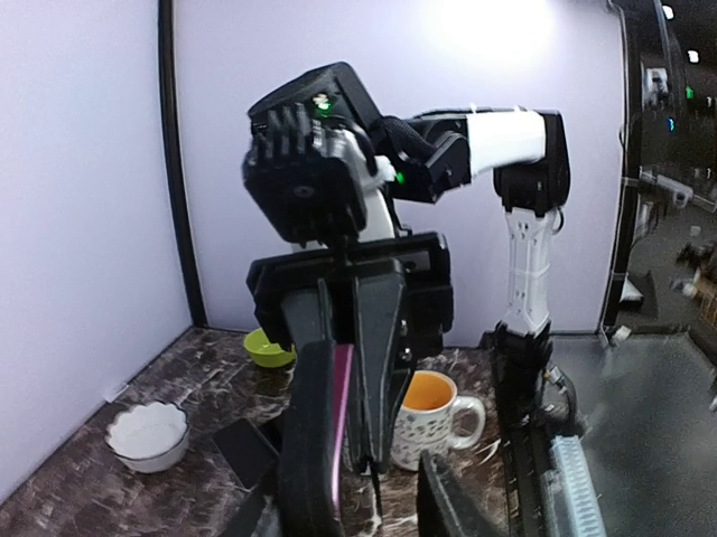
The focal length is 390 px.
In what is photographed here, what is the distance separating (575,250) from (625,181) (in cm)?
18.2

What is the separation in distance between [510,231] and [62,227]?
73.4cm

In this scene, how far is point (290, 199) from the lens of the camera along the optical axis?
0.450ft

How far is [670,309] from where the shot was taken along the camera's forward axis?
763 mm

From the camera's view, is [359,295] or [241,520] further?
[359,295]

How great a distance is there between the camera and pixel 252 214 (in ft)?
2.831

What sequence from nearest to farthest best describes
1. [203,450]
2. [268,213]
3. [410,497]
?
1. [268,213]
2. [410,497]
3. [203,450]

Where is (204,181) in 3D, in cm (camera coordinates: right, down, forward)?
(-34.8, -21.3, 86.5)

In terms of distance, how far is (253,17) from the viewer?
69.6 centimetres

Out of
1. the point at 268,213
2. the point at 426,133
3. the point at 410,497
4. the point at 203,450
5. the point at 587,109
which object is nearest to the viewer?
the point at 268,213

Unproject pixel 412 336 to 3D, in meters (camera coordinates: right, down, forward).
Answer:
(0.033, 0.034, 0.196)

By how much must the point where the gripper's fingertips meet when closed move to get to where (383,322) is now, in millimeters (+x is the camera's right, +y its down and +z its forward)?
(11, -33, 63)

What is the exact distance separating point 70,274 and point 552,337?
99.2cm

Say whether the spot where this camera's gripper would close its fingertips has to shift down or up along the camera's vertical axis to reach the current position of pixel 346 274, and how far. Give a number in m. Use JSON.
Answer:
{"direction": "up", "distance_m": 0.052}

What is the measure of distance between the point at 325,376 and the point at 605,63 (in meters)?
0.820

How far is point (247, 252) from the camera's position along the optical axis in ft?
2.960

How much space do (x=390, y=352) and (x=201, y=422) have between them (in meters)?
0.558

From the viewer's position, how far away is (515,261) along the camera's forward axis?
1.619ft

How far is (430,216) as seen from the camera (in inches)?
30.54

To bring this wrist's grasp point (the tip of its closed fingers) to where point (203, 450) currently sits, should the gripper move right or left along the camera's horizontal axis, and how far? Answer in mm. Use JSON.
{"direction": "left", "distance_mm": 229}

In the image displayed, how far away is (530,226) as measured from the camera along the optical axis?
456 millimetres

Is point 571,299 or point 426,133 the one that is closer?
point 426,133

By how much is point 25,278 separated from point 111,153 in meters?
0.315

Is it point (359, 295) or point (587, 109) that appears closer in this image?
point (359, 295)

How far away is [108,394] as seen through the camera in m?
0.652

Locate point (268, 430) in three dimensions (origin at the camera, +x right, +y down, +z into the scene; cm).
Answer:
(-12.8, 25.1, 56.1)

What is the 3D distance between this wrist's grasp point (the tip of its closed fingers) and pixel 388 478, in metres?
0.445
